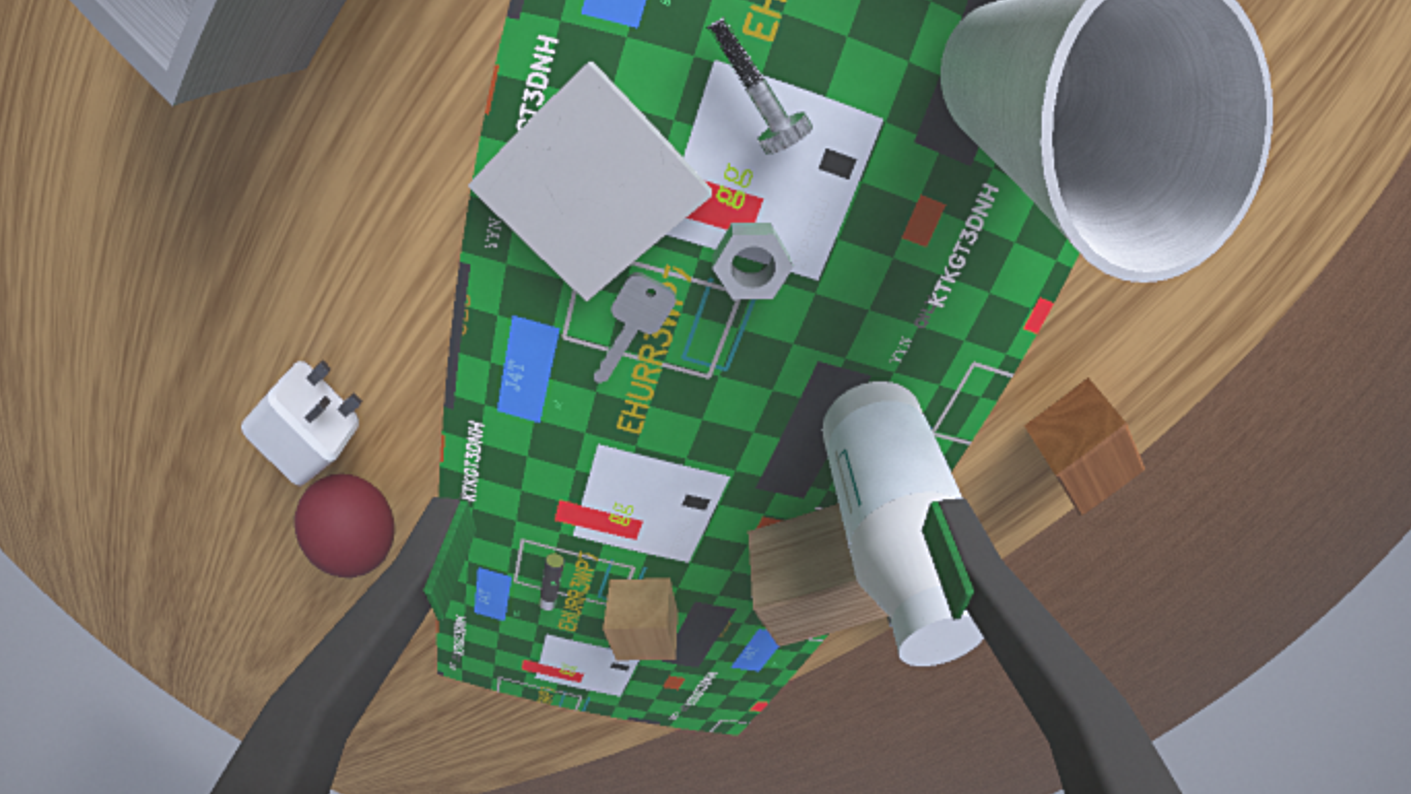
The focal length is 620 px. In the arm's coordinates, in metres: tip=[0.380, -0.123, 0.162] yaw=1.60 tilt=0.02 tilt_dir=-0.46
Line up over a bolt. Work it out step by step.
Bolt: pixel (762, 95)
Spot straight below the gripper: (701, 287)
Offset right in the picture ≈ 0.021 m
Offset up in the picture ≈ 0.076 m
Picture right, in the arm's axes = (cos(yaw), sin(yaw)) = (cos(1.60), sin(1.60)) = (-0.029, 1.000)
Picture up, in the arm's axes = (-sin(yaw), cos(yaw)) = (-1.000, -0.029)
Move = offset right · picture right + offset up · picture up = 0.021 · (-0.029, 1.000) + 0.076 · (-1.000, -0.029) = (-0.077, 0.019) m
Goal = tip + move = (0.380, -0.123) + (-0.077, 0.019) = (0.303, -0.104) m
Distance to move = √((-0.077)² + 0.019²) = 0.079 m
Already lined up (within 0.02 m)? 0.079 ≥ 0.02, so no
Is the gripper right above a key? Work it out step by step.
Key: pixel (636, 316)
Spot straight below the gripper: (701, 287)
Offset right in the picture ≈ -0.025 m
Offset up in the picture ≈ -0.011 m
Picture right, in the arm's axes = (cos(yaw), sin(yaw)) = (cos(1.60), sin(1.60)) = (-0.029, 1.000)
Picture up, in the arm's axes = (-sin(yaw), cos(yaw)) = (-1.000, -0.029)
Move = offset right · picture right + offset up · picture up = -0.025 · (-0.029, 1.000) + (-0.011) · (-1.000, -0.029) = (0.012, -0.025) m
Goal = tip + move = (0.380, -0.123) + (0.012, -0.025) = (0.392, -0.148) m
Distance to move = √(0.012² + (-0.025)²) = 0.028 m
Lined up (within 0.02 m)? 0.028 ≥ 0.02, so no
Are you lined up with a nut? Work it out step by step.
Nut: pixel (756, 281)
Spot straight below the gripper: (701, 287)
Offset right in the picture ≈ 0.021 m
Offset up in the picture ≈ 0.006 m
Picture right, in the arm's axes = (cos(yaw), sin(yaw)) = (cos(1.60), sin(1.60)) = (-0.029, 1.000)
Picture up, in the arm's axes = (-sin(yaw), cos(yaw)) = (-1.000, -0.029)
Move = offset right · picture right + offset up · picture up = 0.021 · (-0.029, 1.000) + 0.006 · (-1.000, -0.029) = (-0.007, 0.021) m
Goal = tip + move = (0.380, -0.123) + (-0.007, 0.021) = (0.373, -0.102) m
Distance to move = √((-0.007)² + 0.021²) = 0.022 m
Lined up (within 0.02 m)? 0.022 ≥ 0.02, so no
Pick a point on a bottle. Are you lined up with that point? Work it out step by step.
Bottle: pixel (890, 514)
Spot straight below the gripper: (701, 287)
Offset right in the picture ≈ 0.066 m
Offset up in the picture ≈ -0.049 m
Picture right, in the arm's axes = (cos(yaw), sin(yaw)) = (cos(1.60), sin(1.60)) = (-0.029, 1.000)
Picture up, in the arm's axes = (-sin(yaw), cos(yaw)) = (-1.000, -0.029)
Move = offset right · picture right + offset up · picture up = 0.066 · (-0.029, 1.000) + (-0.049) · (-1.000, -0.029) = (0.047, 0.067) m
Goal = tip + move = (0.380, -0.123) + (0.047, 0.067) = (0.427, -0.056) m
Distance to move = √(0.047² + 0.067²) = 0.082 m
Lined up (within 0.02 m)? 0.082 ≥ 0.02, so no
